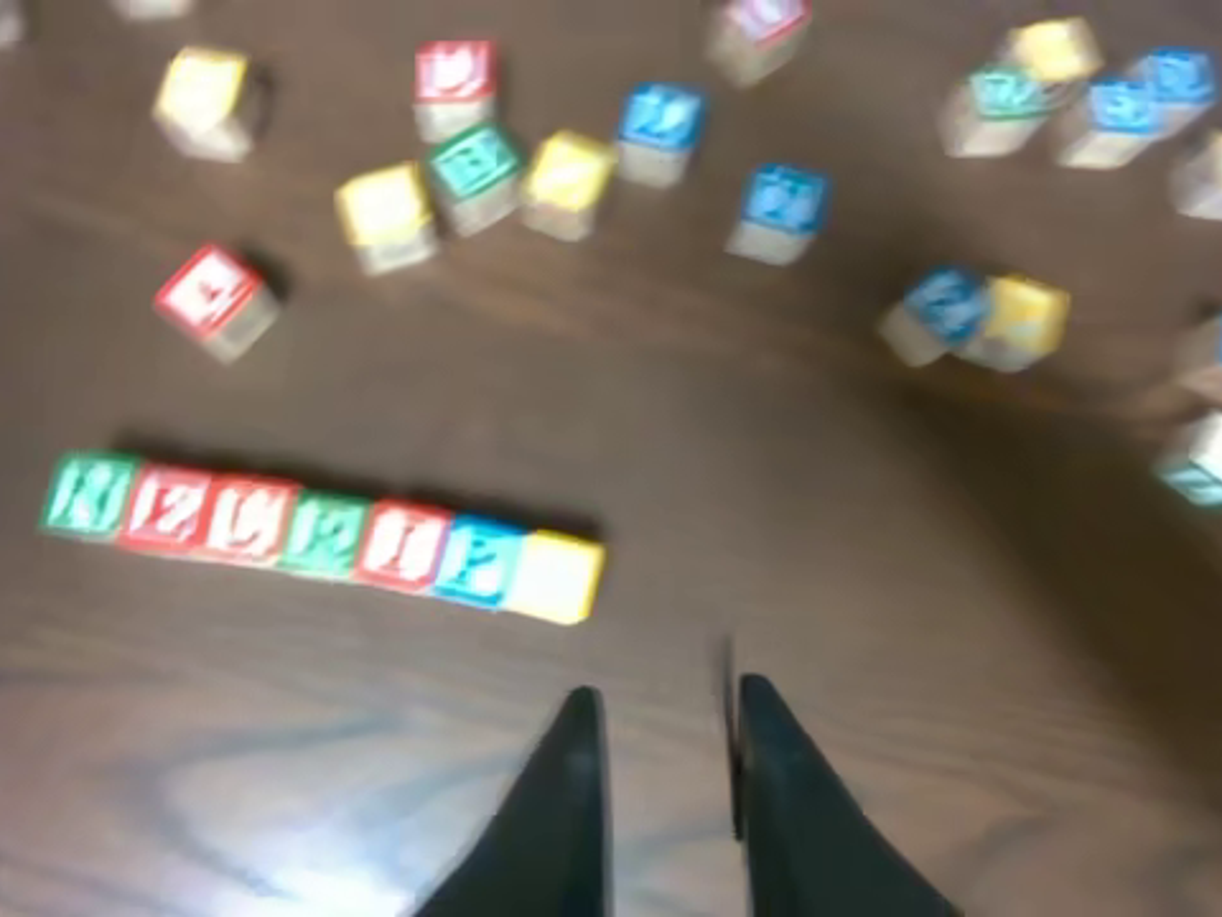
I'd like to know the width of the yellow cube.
roughly 3.2 cm
